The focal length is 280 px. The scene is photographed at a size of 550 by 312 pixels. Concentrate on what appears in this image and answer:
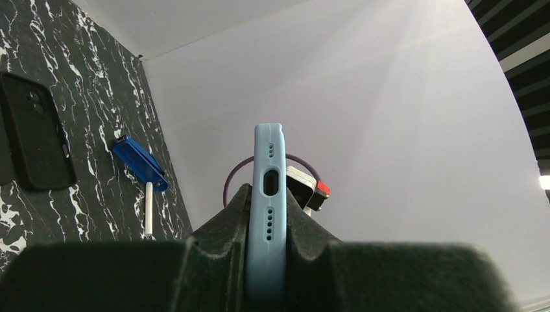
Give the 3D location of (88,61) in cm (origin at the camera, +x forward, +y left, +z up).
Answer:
(54.7, 35.8, 19.2)

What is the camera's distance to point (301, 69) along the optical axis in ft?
2.738

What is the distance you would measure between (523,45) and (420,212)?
74.17 inches

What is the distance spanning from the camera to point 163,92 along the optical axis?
859 mm

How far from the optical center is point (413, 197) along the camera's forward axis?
772mm

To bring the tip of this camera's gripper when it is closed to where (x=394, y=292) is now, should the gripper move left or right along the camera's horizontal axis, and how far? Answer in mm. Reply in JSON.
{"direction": "right", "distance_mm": 16}

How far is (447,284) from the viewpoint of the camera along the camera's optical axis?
3.1 cm

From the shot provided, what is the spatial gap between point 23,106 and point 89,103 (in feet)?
0.513

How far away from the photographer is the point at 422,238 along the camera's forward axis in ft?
2.496

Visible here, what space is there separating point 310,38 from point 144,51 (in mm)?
501

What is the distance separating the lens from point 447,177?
2.524 ft

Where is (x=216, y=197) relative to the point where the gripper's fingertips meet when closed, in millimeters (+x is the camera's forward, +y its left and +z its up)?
(666, 153, -96)

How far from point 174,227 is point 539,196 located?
0.959m

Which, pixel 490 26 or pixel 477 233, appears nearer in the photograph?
pixel 477 233

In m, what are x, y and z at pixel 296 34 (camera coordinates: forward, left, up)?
(0.848, -0.079, 0.377)

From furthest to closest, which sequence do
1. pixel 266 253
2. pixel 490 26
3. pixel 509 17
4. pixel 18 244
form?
pixel 490 26
pixel 509 17
pixel 18 244
pixel 266 253

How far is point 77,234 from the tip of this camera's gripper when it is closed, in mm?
350

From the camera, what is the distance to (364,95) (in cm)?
81.1

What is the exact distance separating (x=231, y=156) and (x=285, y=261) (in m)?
0.760

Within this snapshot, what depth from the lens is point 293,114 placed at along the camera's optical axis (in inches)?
32.40

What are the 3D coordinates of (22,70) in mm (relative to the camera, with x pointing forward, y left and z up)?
(378, 338, 120)

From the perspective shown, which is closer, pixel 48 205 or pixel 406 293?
pixel 406 293

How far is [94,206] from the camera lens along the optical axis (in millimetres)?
422

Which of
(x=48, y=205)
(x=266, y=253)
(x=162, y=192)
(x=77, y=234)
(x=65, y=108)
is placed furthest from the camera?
(x=162, y=192)

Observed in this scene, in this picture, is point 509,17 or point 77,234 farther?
point 509,17

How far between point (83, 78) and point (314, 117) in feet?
1.852

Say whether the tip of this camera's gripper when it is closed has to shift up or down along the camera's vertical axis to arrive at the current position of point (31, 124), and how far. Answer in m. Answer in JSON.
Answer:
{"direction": "up", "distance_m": 0.062}
